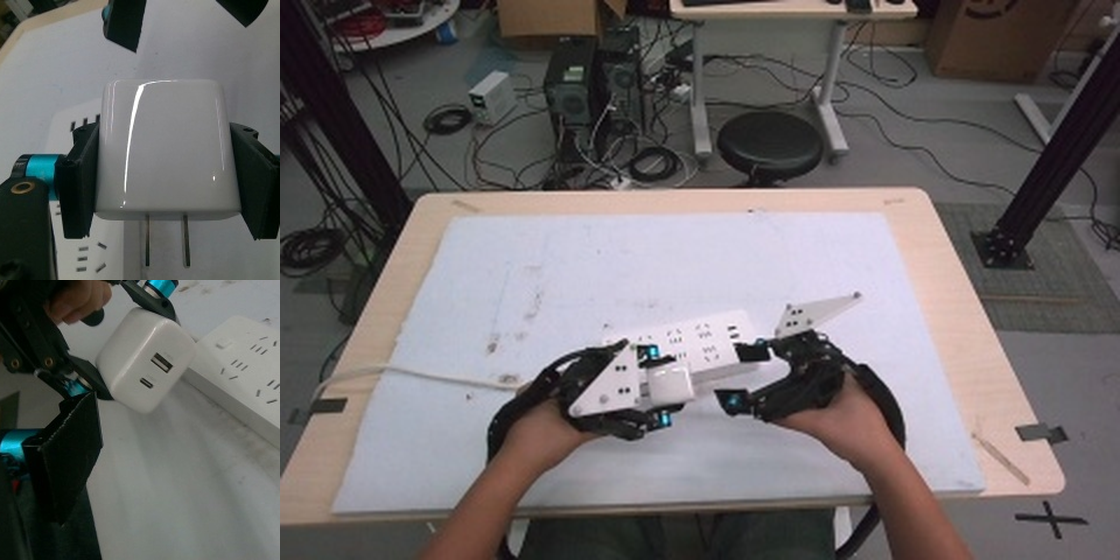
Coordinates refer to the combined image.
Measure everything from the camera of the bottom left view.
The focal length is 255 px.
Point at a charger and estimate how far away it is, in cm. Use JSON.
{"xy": [147, 359], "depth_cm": 13.2}
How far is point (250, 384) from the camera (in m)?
0.215
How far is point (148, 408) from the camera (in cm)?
14.2
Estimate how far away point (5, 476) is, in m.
0.064
